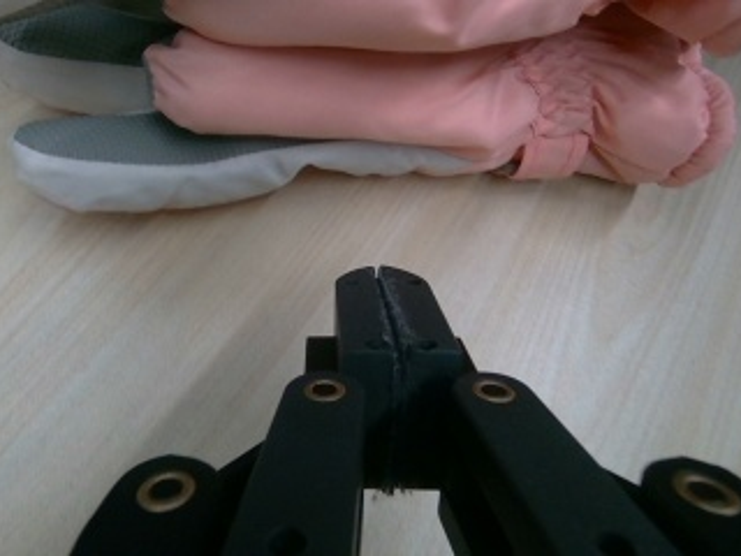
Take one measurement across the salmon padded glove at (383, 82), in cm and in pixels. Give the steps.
True size ≈ 16.5 cm
Edges: (153, 72), (731, 99)
Size in pixels = sqrt((731 - 153)^2 + (99 - 72)^2) = 579 px
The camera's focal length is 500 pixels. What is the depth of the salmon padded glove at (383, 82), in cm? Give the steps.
Distance = focal length * true size / size in pixels = 500 * 16.5 / 579 = 14.2 cm
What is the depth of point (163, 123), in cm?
13.8
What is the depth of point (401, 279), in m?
0.099
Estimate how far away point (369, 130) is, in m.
0.141
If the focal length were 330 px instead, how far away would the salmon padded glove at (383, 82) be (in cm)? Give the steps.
Distance = focal length * true size / size in pixels = 330 * 16.5 / 579 = 9.4 cm
